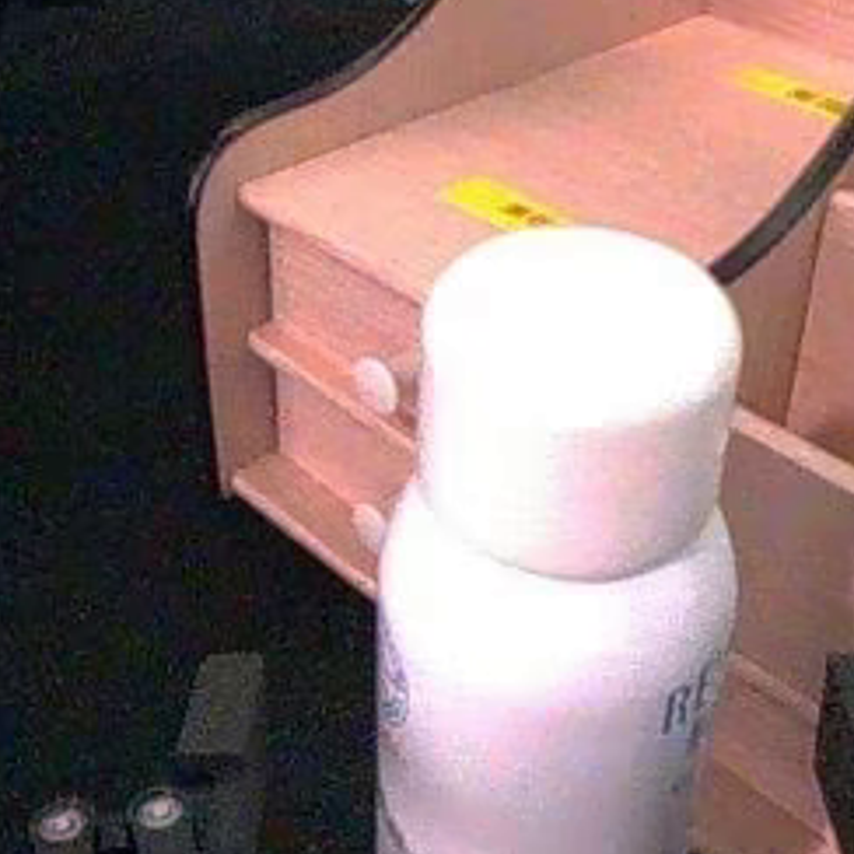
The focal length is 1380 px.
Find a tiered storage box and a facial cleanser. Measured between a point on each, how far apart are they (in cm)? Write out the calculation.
Tiered storage box: at (526, 120), depth ≈ 34.1 cm
Facial cleanser: at (561, 645), depth ≈ 15.3 cm
Offset across the image ≈ 7.7 cm
Depth offset = 34.1 - 15.3 = 18.8 cm
Distance = sqrt(offset across the image^2 + depth offset^2) = sqrt(7.7^2 + 18.8^2) = 20.3 cm
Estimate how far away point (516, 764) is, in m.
0.160
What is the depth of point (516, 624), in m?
0.153
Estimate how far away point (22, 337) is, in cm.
40.1
